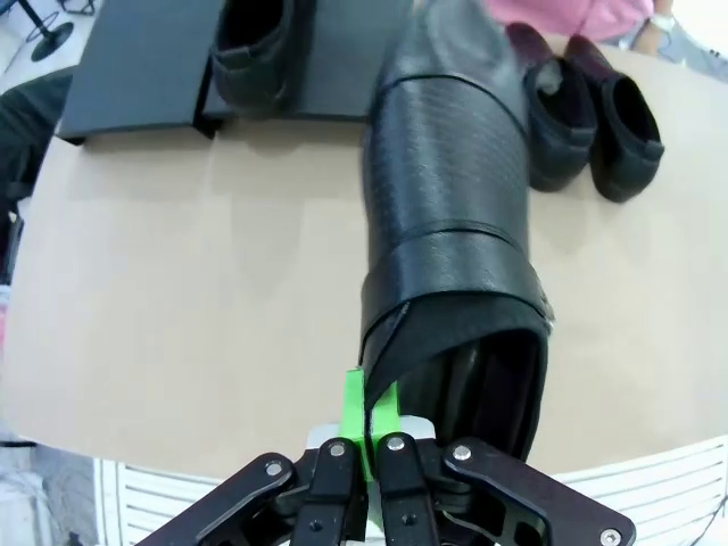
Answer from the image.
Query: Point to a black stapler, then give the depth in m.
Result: I don't see the black stapler anywhere in the frame.
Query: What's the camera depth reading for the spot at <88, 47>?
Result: The range from the camera to the spot at <88, 47> is 0.402 m.
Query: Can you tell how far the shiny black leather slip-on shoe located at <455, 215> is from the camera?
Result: Seen from the camera, the shiny black leather slip-on shoe located at <455, 215> lies at a depth of 0.131 m.
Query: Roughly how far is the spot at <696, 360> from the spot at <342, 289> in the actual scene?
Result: As the crow flies, the spot at <696, 360> to the spot at <342, 289> is 0.435 m.
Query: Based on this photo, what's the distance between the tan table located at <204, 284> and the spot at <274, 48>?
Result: Straight-line distance, the tan table located at <204, 284> to the spot at <274, 48>: 0.243 m.
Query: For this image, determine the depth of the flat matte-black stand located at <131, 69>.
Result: Looking through the camera, the flat matte-black stand located at <131, 69> is about 0.396 m away.
